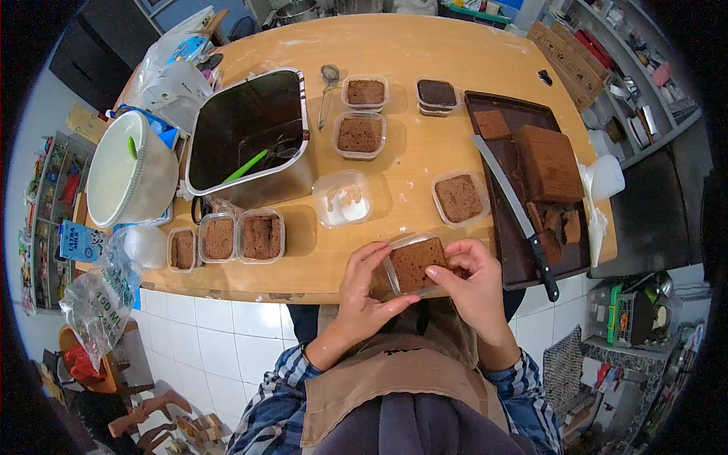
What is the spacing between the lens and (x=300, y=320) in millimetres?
515

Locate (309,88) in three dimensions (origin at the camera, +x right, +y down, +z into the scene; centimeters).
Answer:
(-11.6, -29.6, 41.9)

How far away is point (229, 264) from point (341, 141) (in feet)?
0.91

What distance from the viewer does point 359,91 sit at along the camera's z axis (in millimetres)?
347

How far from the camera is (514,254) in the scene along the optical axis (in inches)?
12.11

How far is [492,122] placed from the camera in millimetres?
352

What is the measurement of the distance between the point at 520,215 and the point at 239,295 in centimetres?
47.3

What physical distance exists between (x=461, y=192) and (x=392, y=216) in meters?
0.11

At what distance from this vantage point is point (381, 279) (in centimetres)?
33.3

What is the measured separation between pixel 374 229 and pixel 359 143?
0.430 feet

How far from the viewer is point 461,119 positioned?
37.1 centimetres

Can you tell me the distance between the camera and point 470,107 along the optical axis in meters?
0.36

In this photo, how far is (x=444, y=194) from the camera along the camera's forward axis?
311 mm

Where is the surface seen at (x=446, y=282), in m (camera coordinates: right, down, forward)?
(0.091, 0.059, 0.243)

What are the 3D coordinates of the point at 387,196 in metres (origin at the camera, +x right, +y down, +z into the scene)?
(0.036, -0.050, 0.354)

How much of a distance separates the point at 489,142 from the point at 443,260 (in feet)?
0.81

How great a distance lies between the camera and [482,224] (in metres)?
0.33

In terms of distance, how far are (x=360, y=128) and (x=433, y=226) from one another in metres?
0.19
